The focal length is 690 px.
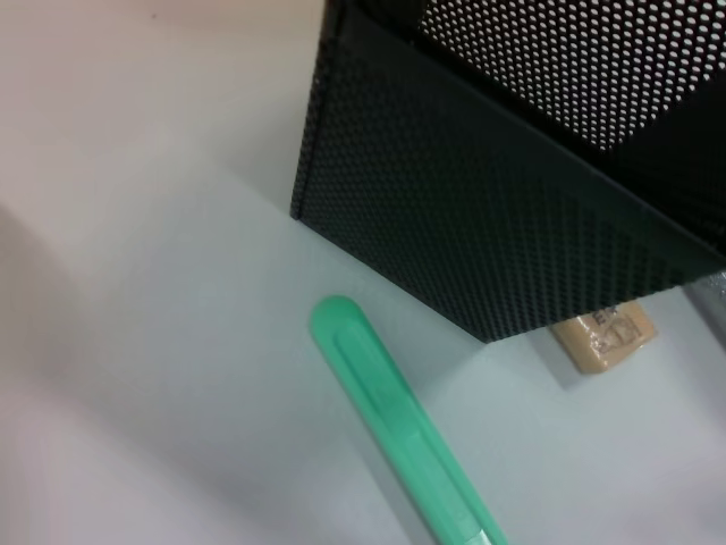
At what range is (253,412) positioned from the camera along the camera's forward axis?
19.6 cm

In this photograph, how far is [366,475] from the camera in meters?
0.197

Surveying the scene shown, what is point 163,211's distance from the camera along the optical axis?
0.206 meters

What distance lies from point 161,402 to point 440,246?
91 mm

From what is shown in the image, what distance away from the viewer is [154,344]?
0.197 m

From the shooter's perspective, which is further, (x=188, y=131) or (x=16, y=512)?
(x=188, y=131)

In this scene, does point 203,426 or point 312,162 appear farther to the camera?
point 203,426

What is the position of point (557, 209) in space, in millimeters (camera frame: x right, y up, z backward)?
(35, 11, -120)

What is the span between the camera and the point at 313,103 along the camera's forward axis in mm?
131

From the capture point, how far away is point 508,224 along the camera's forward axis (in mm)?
134

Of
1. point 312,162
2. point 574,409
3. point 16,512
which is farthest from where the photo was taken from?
point 574,409

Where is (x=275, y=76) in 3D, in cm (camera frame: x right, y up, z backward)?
(-2.6, 6.4, -22.1)

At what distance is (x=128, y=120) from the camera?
0.211m

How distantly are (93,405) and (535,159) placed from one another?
0.140 meters

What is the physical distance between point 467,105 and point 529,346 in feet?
0.397

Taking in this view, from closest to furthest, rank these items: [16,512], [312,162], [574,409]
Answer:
[312,162], [16,512], [574,409]

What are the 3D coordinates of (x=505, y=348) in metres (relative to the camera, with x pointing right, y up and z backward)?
(0.046, -0.022, -0.211)

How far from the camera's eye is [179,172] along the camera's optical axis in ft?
0.686

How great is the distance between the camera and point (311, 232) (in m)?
0.210

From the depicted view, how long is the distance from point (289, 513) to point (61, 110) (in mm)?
136

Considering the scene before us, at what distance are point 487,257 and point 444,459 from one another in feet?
0.230

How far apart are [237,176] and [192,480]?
0.090 metres
